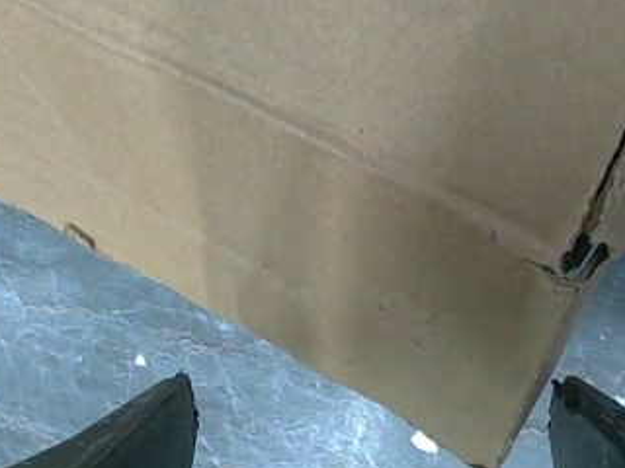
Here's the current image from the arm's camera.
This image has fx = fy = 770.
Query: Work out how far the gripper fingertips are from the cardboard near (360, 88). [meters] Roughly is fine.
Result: Looks like 0.07 meters.
